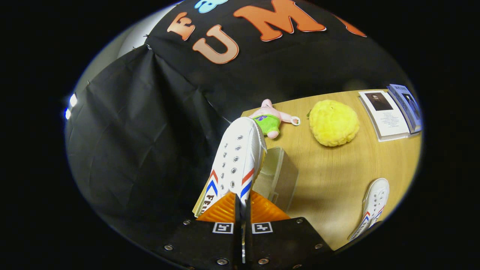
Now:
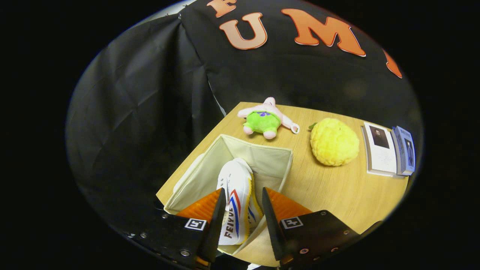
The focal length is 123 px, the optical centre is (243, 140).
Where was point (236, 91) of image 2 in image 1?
[237, 103]
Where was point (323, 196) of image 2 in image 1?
[338, 177]
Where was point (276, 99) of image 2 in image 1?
[273, 99]
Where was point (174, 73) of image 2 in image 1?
[175, 102]
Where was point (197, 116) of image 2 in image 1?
[210, 135]
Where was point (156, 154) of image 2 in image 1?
[184, 177]
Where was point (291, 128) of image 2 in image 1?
[291, 121]
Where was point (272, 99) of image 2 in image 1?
[267, 100]
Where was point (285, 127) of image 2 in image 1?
[286, 123]
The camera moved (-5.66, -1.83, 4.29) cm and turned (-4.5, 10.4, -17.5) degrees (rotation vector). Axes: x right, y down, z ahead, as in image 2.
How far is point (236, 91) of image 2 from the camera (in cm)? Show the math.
Match in image 1: (237, 103)
Lens distortion: too large to triangulate
Depth ≈ 93.3 cm
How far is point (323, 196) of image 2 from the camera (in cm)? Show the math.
Match in image 1: (338, 177)
Lens distortion: too large to triangulate
Depth ≈ 26.5 cm
